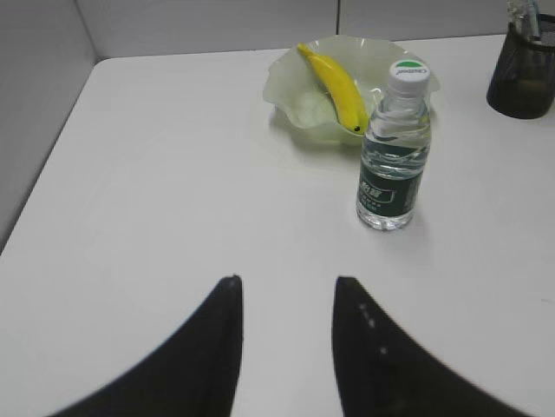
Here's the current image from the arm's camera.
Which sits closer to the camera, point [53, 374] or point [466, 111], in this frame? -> point [53, 374]
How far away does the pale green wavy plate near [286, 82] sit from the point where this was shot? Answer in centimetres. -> 58.6 centimetres
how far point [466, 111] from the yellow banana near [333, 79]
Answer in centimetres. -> 18.3 centimetres
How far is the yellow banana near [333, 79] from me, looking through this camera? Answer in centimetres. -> 56.3 centimetres
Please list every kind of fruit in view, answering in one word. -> Banana
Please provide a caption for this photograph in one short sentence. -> A bottle stands on a white table in front of a pale, wavy-edged dish holding a banana, with a dark container nearby.
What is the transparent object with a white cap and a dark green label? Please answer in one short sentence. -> It is a plastic bottle containing clear liquid.
